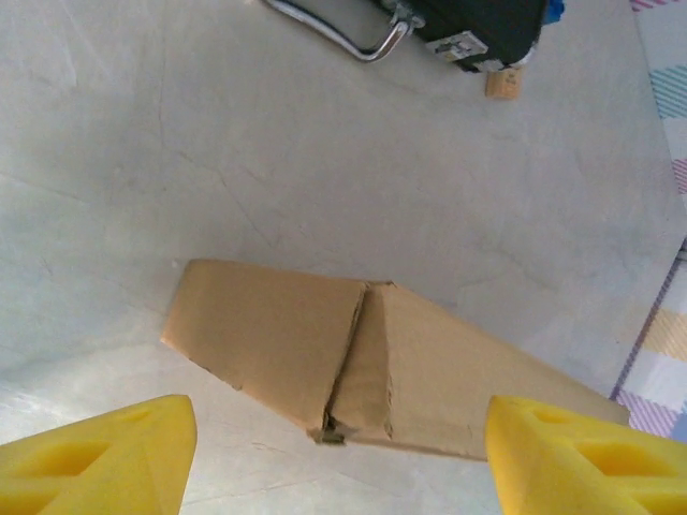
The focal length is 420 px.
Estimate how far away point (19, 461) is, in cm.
6.4
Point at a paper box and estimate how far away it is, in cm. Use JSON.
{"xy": [363, 362], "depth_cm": 12.8}
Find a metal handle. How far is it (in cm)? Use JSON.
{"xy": [404, 21], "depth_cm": 27.4}
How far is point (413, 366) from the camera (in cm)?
13.2
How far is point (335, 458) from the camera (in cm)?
36.1
